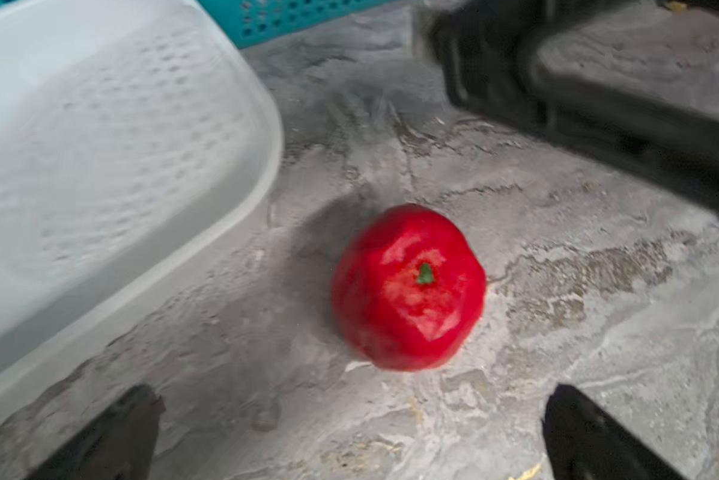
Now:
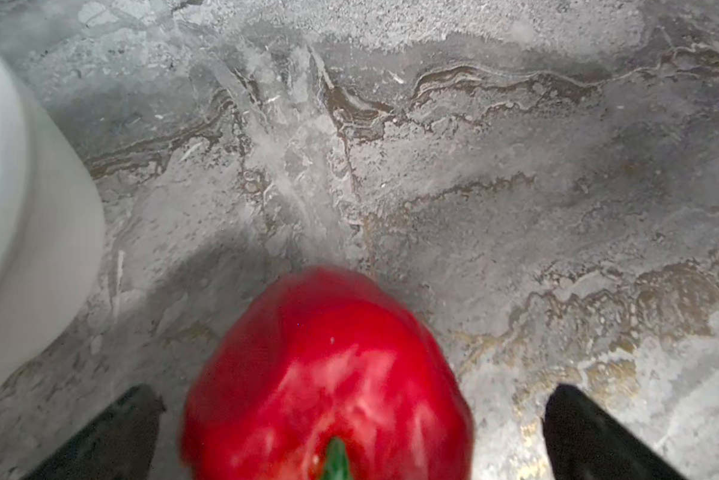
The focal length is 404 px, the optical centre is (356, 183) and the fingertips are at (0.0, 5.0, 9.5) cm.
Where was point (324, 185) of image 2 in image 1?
[394, 179]
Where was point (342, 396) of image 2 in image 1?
[428, 247]
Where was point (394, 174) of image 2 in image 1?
[437, 177]
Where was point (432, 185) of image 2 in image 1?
[460, 186]
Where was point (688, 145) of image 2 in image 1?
[624, 178]
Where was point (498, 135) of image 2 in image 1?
[502, 160]
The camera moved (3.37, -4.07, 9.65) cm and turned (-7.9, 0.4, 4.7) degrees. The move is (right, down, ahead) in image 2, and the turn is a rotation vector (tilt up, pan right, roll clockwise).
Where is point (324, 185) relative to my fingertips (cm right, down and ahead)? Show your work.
In image 1: (394, 179)
Lens distortion: small
With the camera's turn undone = (394, 179) rotated by (7.9, -0.4, -4.7) degrees = (389, 120)
Parallax in x = 389 - 324 = 65 px
Pixels from centre = 389 - 356 = 33 px
Depth = (focal length * move right - pixels from centre * move ahead) / parallax = (404 * 3.37 - 33 * 9.65) / 65 = (1361.48 - 318.45) / 65 = 1043.03 / 65 = 16.0 cm
Right of the camera = (x - centre x) * depth / focal length = (324 - 356) * 16.0 / 404 = -1.3 cm
Down from the camera = (y - centre y) * depth / focal length = (185 - 183) * 16.0 / 404 = 0.1 cm
Offset = (right, down, depth) - fingertips = (-1.3, 0.1, 16.0) - (0.0, 5.0, 9.5) = (-1.3, -4.9, 6.5) cm
Between the fingers? no
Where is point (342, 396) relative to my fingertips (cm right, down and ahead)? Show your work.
In image 1: (428, 247)
Lens distortion: small
With the camera's turn undone = (428, 247) rotated by (7.9, -0.4, -4.7) degrees = (427, 185)
Parallax in y = 185 - 396 = -211 px
Pixels from centre = 185 - 183 = 2 px
Depth = (focal length * move down - pixels from centre * move ahead) / parallax = (404 * (-4.07) - 2 * 9.65) / (-211) = (-1644.28 - 19.3) / (-211) = -1663.58 / (-211) = 7.9 cm
Right of the camera ~ -0.3 cm
Down from the camera ~ 3.9 cm
Offset = (right, down, depth) - fingertips = (-0.3, 3.9, 7.9) - (0.0, 5.0, 9.5) = (-0.3, -1.1, -1.6) cm
Between the fingers? maybe
